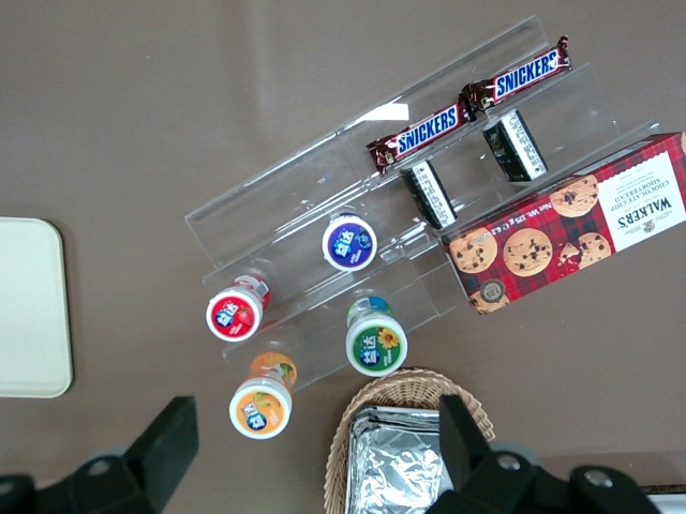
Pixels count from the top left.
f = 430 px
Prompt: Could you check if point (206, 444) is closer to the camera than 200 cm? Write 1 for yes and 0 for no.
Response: 1

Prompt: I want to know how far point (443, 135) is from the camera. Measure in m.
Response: 0.433 m.

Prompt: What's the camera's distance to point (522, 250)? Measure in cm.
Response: 39.7 cm.

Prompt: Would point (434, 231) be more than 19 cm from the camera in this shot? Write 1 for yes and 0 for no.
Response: 1

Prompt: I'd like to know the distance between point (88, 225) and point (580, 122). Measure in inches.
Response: 26.2 in.

